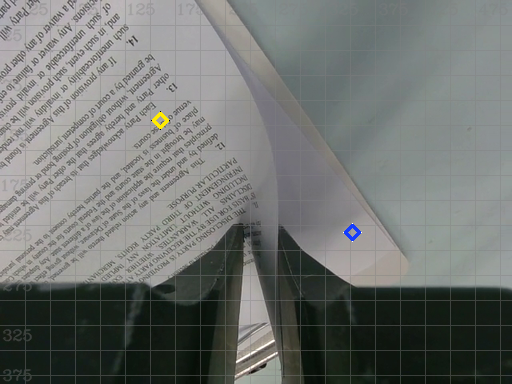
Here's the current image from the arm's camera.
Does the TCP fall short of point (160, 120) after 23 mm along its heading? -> yes
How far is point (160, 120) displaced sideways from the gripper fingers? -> left: 44 mm
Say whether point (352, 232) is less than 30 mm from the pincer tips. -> no
